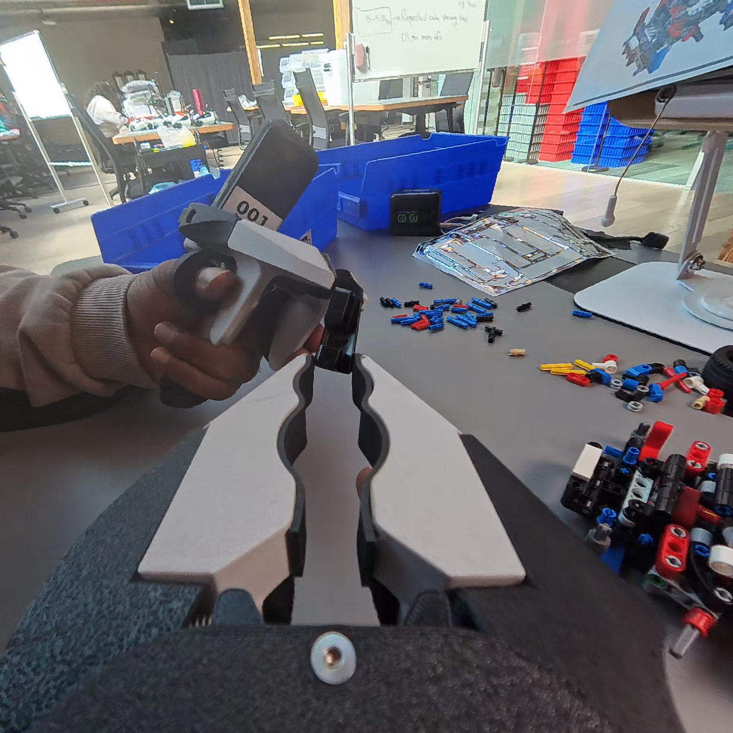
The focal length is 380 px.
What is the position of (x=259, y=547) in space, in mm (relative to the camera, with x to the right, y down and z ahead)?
(-19, 32, 64)

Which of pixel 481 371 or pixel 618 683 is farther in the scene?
pixel 481 371

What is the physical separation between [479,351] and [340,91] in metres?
4.470

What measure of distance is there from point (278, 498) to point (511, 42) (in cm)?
590.5

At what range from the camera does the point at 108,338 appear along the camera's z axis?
25.1 cm

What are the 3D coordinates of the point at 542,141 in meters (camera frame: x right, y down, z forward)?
(2.075, -2.659, 4.947)

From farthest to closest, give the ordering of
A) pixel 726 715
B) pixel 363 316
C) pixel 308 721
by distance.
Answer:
pixel 363 316 → pixel 726 715 → pixel 308 721

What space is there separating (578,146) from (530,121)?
63.4cm

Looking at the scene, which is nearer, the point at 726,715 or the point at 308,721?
the point at 308,721

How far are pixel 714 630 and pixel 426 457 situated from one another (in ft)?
0.569

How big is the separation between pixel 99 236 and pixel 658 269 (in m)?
0.628

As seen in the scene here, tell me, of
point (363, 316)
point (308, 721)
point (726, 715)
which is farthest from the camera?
point (363, 316)

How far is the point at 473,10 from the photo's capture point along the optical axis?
267.9 centimetres

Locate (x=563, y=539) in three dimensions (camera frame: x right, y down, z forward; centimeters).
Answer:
(3.6, 3.2, 7.0)

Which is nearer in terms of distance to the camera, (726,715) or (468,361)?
(726,715)

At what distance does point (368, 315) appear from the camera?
40.7 cm

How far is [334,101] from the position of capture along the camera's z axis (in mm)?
4035

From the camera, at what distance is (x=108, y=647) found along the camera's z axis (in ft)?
0.158

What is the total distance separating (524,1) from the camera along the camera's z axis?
4325 millimetres

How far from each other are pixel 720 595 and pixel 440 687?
0.561 ft

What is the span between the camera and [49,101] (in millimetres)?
3563

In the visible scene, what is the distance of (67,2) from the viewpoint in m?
4.981

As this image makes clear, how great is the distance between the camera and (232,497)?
0.073 m
